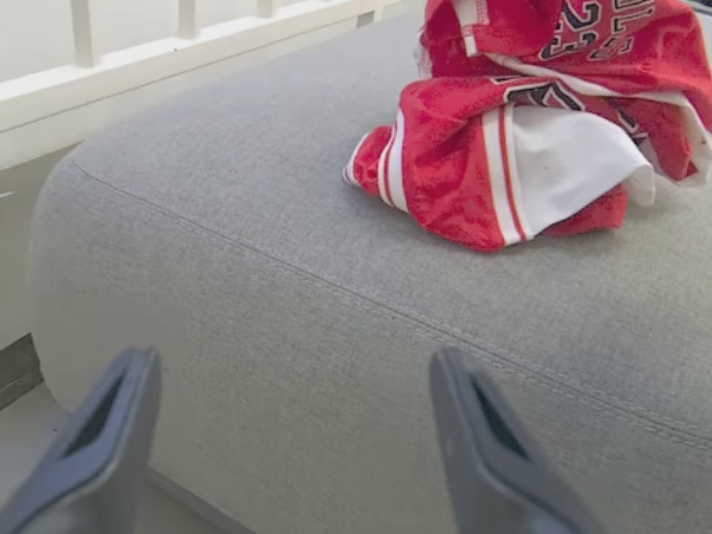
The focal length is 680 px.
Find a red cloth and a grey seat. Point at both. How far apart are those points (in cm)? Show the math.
Red cloth: pixel (560, 39), depth ~ 36.7 cm
Grey seat: pixel (221, 258), depth ~ 41.4 cm
Difference in the image plane ~ 22.1 cm
Depth difference = 41.4 - 36.7 = 4.7 cm
Straight-line distance = sqrt(difference in the image plane**2 + depth difference**2) = sqrt(22.1**2 + 4.7**2) = 22.6 cm
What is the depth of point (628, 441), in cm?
32.9
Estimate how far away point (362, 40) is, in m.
0.628
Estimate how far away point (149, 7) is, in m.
1.027
